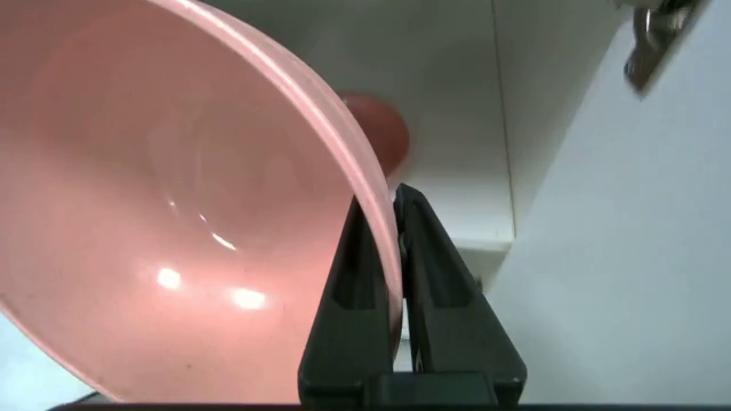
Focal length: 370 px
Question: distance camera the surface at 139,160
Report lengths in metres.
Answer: Roughly 0.148 metres

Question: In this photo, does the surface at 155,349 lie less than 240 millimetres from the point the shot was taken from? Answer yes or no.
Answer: Yes

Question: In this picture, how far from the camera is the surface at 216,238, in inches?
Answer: Roughly 6.3 inches

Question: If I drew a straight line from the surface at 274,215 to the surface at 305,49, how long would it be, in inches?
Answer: Roughly 16.8 inches

